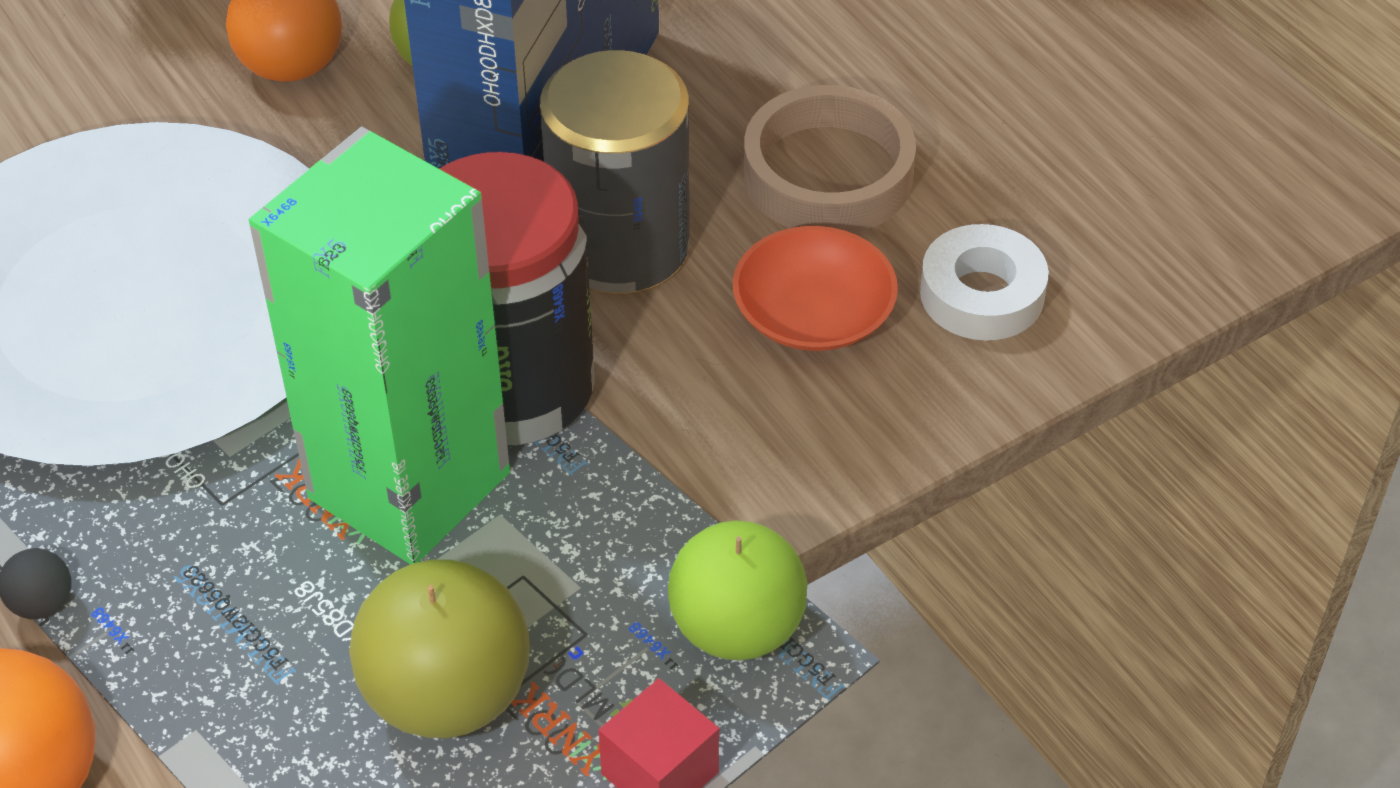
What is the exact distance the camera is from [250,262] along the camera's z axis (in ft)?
3.998

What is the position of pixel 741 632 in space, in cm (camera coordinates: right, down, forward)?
(1.8, 10.6, 102.4)

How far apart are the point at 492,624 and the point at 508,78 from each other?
0.286 meters

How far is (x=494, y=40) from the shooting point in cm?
111.4

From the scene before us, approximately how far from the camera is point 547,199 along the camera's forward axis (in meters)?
1.073

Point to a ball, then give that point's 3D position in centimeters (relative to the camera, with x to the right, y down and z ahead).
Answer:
[34,583], at (-30.3, 8.6, 105.4)

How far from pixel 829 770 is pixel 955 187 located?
860mm

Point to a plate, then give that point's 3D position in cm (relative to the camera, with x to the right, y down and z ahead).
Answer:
(134, 292), at (-29.4, -5.3, 120.5)

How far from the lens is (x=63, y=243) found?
1.228 m

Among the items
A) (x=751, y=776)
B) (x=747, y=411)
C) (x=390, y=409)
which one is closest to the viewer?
(x=390, y=409)

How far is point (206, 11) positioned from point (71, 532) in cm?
38.3

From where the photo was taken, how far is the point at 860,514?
1.119 metres

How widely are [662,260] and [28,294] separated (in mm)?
331

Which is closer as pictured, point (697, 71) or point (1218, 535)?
point (697, 71)

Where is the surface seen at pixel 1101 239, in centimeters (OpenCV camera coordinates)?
(21.5, -8.3, 123.8)

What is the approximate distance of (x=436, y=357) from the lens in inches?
40.14

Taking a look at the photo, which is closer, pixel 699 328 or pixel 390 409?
pixel 390 409

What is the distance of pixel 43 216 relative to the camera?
1.236m

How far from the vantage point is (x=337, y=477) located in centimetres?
108.5
